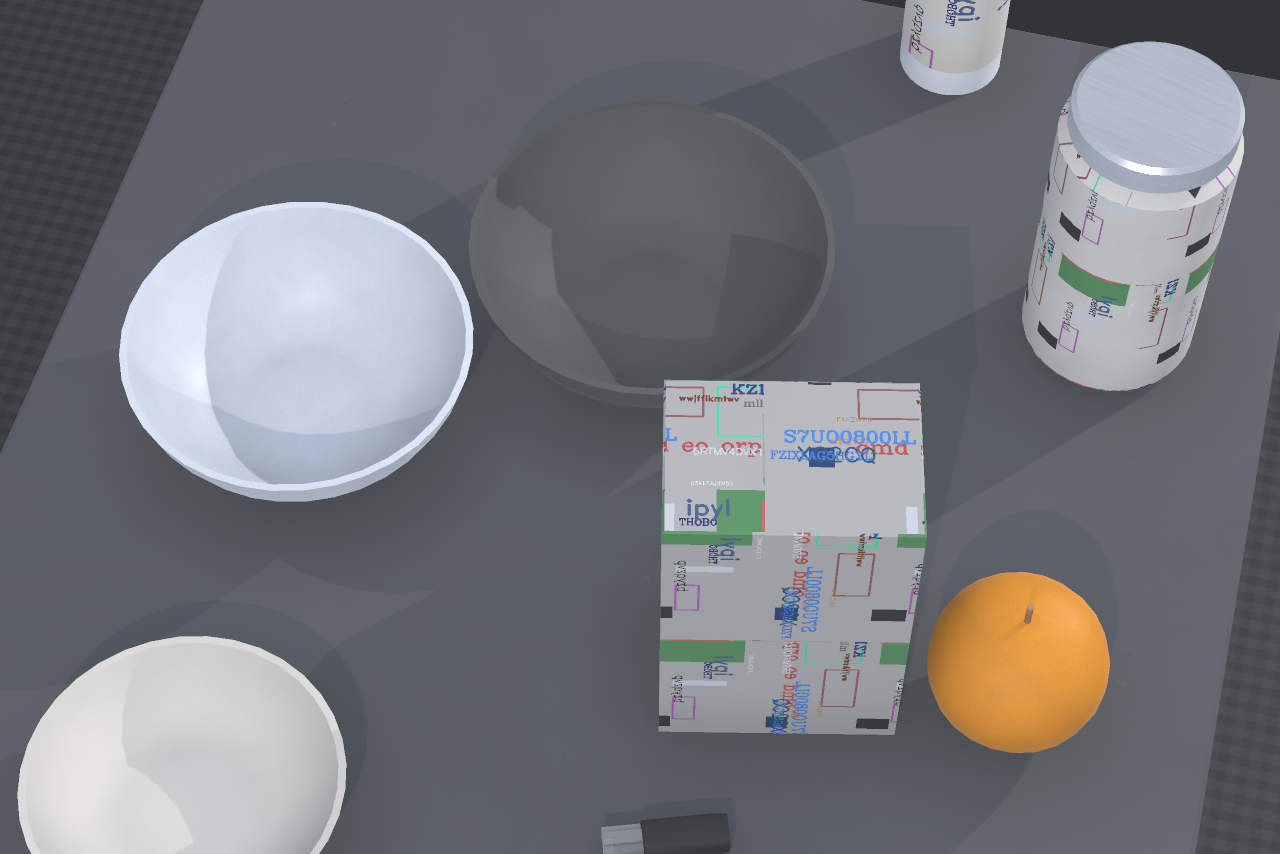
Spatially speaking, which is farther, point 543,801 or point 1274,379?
point 1274,379

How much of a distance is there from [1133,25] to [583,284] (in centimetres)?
57.1

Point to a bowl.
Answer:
(297, 350)

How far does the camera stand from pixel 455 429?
1193 mm

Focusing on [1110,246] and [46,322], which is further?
[46,322]

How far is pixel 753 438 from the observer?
101.2 centimetres

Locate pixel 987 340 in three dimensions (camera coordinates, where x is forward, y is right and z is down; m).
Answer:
(1.218, 0.147, -0.037)

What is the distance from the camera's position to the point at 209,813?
1092mm

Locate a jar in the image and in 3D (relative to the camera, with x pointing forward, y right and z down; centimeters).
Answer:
(1132, 214), at (109.9, 18.8, -8.1)

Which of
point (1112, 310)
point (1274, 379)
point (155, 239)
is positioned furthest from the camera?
point (1274, 379)

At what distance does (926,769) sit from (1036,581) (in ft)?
0.282

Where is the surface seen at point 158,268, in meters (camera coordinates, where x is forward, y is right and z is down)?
(1.177, -0.197, -0.065)

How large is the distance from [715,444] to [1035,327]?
0.236 meters

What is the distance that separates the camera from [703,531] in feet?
3.252

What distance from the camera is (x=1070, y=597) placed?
1.083 metres

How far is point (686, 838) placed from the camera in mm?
1076

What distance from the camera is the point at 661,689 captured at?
1.086 meters

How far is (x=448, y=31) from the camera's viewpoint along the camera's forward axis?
131.2cm

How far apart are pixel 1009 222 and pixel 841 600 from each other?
0.285 m
